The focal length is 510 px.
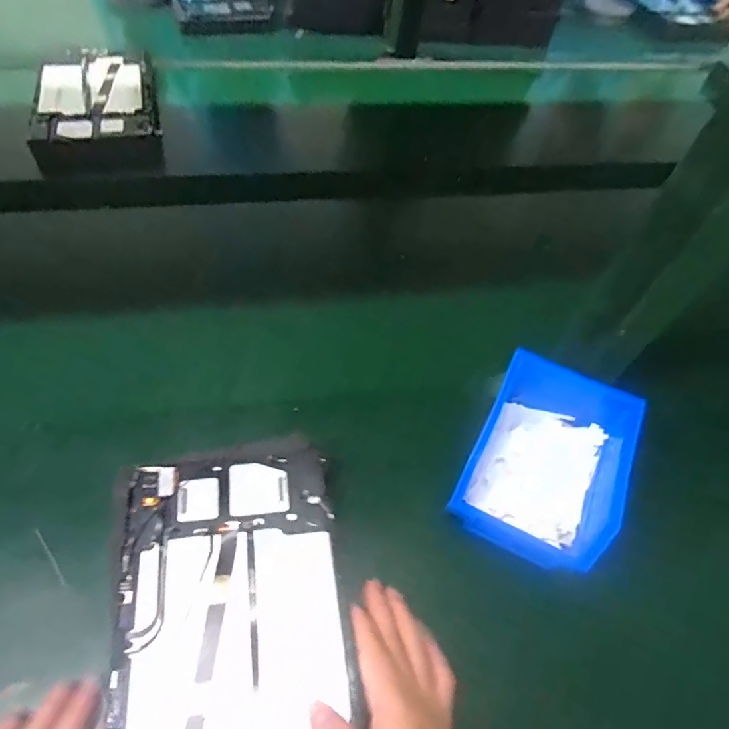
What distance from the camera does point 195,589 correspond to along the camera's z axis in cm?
33.3

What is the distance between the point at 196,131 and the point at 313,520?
1006 millimetres

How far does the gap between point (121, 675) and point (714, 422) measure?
57.7 centimetres

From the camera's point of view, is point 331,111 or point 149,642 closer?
point 149,642

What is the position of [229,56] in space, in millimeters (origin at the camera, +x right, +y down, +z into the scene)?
(-238, -531, 901)

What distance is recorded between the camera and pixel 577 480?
0.413 metres

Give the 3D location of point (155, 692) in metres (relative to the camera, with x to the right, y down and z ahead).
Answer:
(-0.129, 0.202, 0.297)

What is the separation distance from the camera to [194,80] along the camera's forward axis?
107.2cm

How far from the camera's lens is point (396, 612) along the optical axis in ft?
1.148

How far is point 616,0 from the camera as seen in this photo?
1.100 meters

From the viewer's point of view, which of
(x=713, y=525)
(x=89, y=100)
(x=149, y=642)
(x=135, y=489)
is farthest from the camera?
(x=89, y=100)

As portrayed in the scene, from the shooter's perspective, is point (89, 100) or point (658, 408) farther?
point (89, 100)

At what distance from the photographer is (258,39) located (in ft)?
2.940

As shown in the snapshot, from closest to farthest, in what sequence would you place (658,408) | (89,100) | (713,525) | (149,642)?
(149,642)
(713,525)
(658,408)
(89,100)

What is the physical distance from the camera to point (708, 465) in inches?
20.82

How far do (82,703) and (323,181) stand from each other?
2.052 ft

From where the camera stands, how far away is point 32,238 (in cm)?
62.9

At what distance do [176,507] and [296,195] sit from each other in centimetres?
47.0

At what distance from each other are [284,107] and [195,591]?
1141 millimetres

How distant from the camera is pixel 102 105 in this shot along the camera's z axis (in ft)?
2.227

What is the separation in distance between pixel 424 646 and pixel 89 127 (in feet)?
2.320

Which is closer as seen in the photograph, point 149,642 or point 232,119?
point 149,642

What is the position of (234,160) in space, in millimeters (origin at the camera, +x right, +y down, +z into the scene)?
(-310, -473, 1203)
